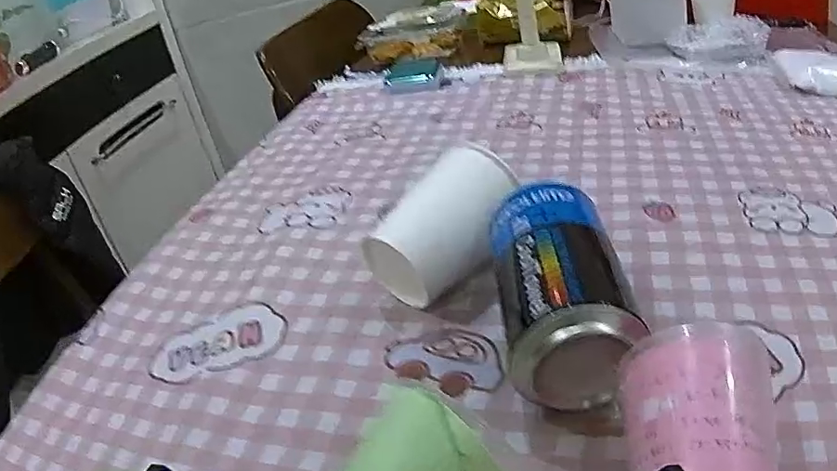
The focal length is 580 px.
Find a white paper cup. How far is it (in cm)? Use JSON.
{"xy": [426, 244], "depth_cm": 32.0}
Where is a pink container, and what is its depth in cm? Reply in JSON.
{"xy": [695, 386], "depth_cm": 19.2}
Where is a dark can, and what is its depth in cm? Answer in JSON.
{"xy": [571, 320], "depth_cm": 23.0}
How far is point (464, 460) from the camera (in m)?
0.200
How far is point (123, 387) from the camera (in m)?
0.347
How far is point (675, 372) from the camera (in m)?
0.201
